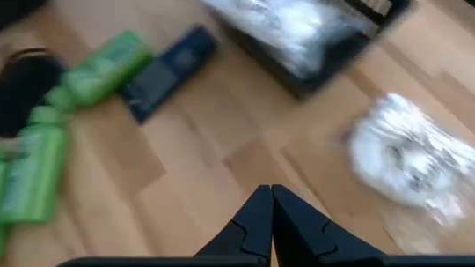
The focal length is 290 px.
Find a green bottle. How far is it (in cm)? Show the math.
Pixel: (37, 164)
Endpoints: (24, 222), (49, 107)
Size in the image = sqrt((49 - 24)^2 + (222 - 107)^2) = 118 px
Actual size: about 9.8 cm
Distance from the camera = focal length * actual size / size in the image = 290 * 9.8 / 118 = 24.1 cm
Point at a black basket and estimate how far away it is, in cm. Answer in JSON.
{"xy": [379, 3], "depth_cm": 22.8}
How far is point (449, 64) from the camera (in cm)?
24.7
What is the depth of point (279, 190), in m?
0.099
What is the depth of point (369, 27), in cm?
24.0
